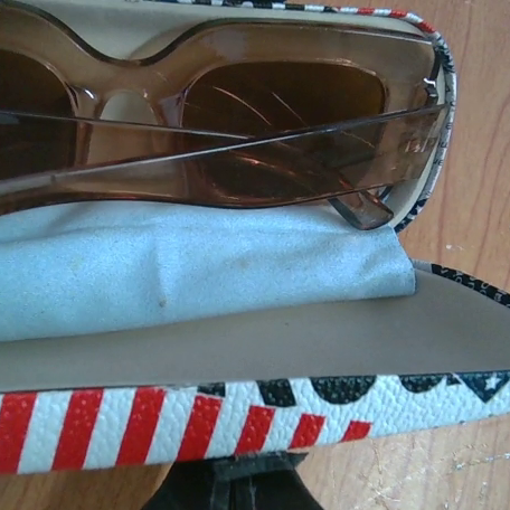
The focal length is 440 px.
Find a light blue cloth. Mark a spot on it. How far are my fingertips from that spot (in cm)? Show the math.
Where the fingertips would meet: at (231, 429), depth ≈ 9.5 cm
Light blue cloth: at (78, 268), depth ≈ 9.5 cm
Forward = object depth − fingertip depth = 9.5 − 9.5 = 0.0 cm
Right of the fingertips ≈ -3.3 cm
Down from the fingertips ≈ -3.5 cm
Total distance = √(forward² + right² + down²) = √(0.0² + (-3.3)² + (-3.5)²) = 4.8 cm
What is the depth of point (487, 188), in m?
0.154
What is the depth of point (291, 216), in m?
0.116
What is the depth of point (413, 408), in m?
0.061
